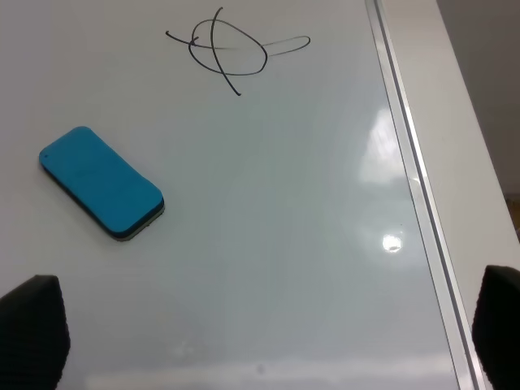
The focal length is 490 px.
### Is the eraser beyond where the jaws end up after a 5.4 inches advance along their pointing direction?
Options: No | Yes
Yes

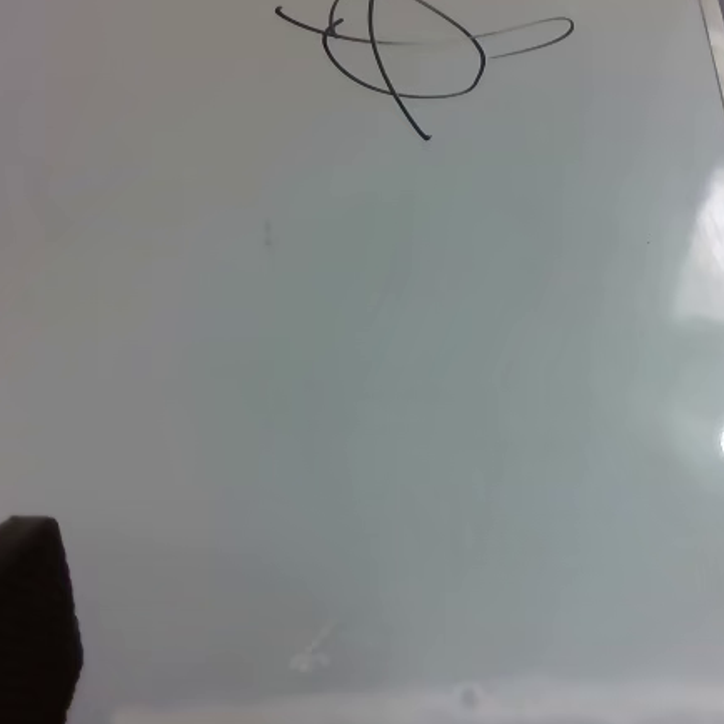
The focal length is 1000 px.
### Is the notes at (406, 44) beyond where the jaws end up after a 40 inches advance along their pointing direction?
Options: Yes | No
No

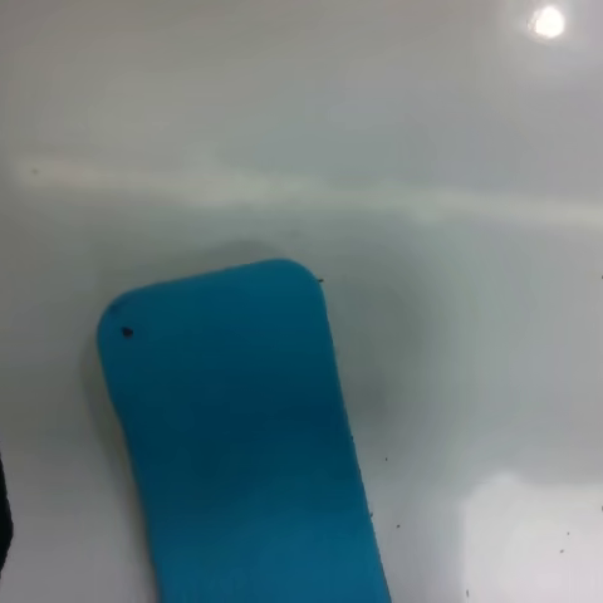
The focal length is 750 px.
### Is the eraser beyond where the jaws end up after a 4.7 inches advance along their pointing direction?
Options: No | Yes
No

